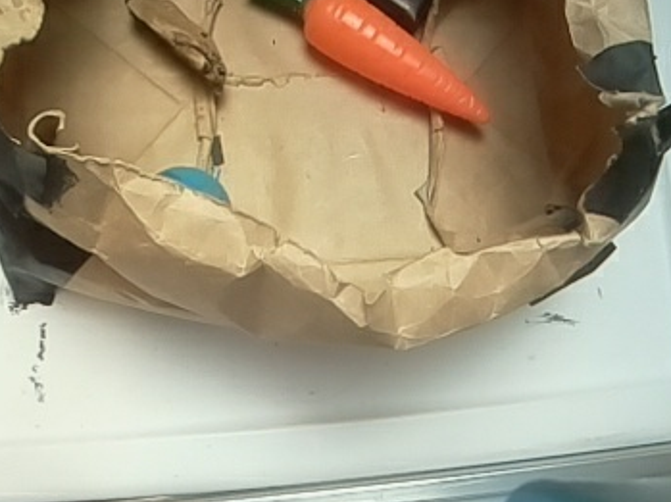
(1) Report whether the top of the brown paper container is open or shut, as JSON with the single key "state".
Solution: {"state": "open"}
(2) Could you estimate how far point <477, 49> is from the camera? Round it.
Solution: Around 32 centimetres.
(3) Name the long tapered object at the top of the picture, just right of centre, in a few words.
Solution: An orange plastic toy carrot
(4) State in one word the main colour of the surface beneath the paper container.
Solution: White
